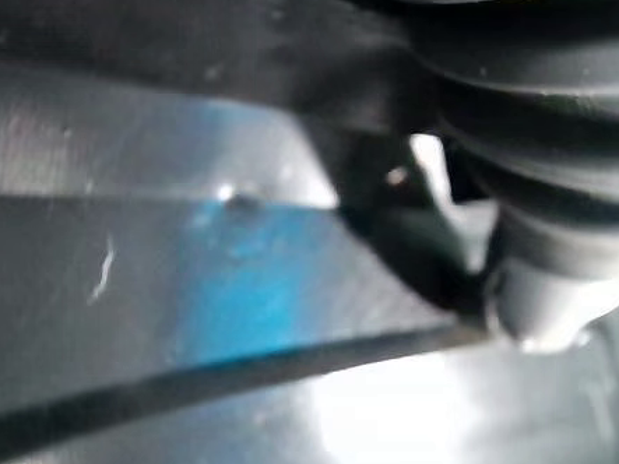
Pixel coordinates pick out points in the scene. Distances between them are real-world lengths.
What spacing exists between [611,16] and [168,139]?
0.286 feet

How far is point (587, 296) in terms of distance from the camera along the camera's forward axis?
3.93 inches

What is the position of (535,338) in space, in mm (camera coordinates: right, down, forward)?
(59, 29, 115)

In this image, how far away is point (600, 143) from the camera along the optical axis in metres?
0.08

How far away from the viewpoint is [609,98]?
0.08m

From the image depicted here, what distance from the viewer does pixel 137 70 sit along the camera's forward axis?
0.317ft

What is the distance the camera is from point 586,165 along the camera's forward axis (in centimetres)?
7.7

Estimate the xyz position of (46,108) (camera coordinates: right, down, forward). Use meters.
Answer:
(-0.059, -0.027, 0.093)

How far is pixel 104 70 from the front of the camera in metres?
0.10

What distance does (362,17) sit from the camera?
0.277 feet

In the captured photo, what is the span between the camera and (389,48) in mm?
92

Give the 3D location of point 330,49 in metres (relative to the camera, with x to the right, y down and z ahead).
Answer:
(0.005, -0.043, 0.106)

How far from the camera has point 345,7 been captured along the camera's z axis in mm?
82
